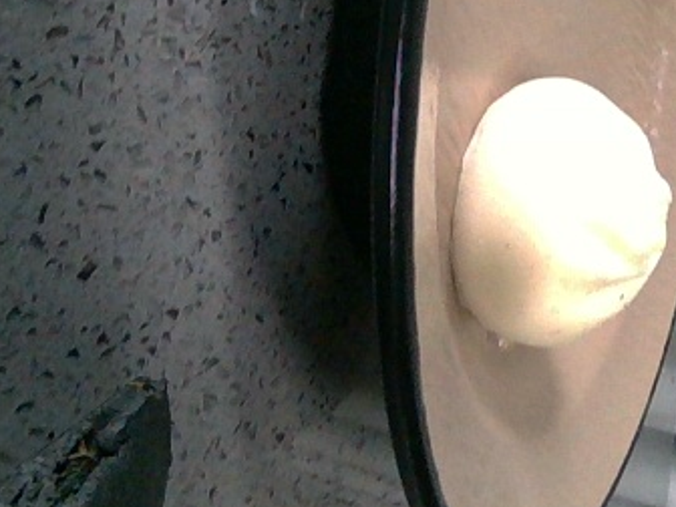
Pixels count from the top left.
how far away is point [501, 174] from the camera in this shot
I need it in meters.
Approx. 0.154 meters.
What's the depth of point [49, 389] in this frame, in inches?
Approx. 4.6 inches.
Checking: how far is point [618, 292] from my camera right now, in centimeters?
Approx. 15.9 centimeters.
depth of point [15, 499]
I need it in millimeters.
Approx. 79 millimeters.
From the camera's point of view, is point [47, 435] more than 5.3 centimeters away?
Yes.
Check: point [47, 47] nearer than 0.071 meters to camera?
No.
